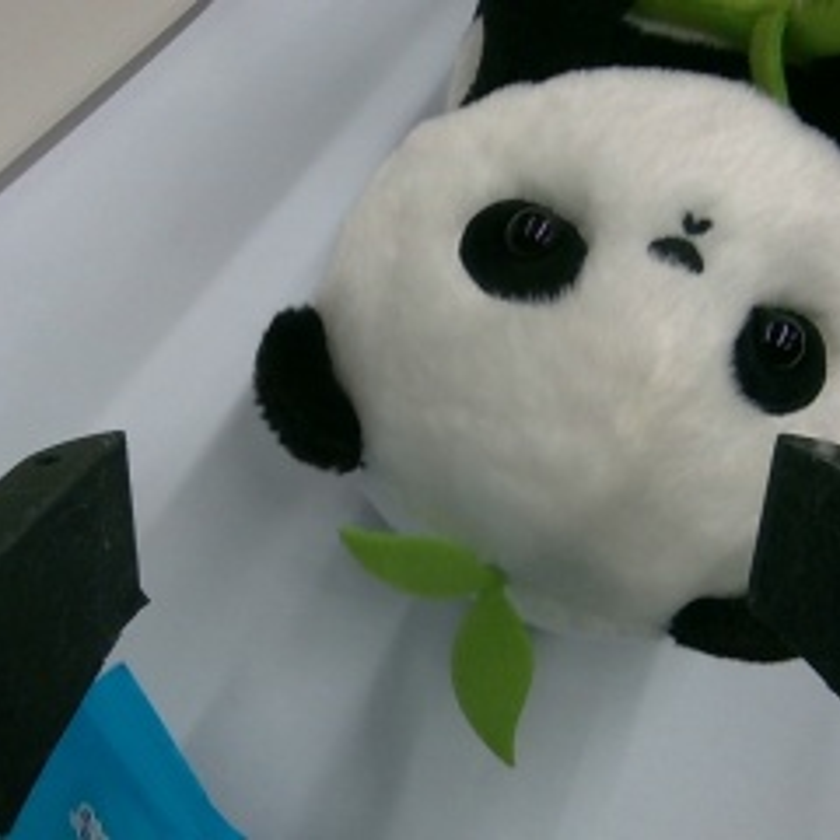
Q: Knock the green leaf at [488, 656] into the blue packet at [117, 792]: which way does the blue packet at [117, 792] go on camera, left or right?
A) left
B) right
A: A) left
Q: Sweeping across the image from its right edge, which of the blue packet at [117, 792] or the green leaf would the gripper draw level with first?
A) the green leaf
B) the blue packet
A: A) the green leaf
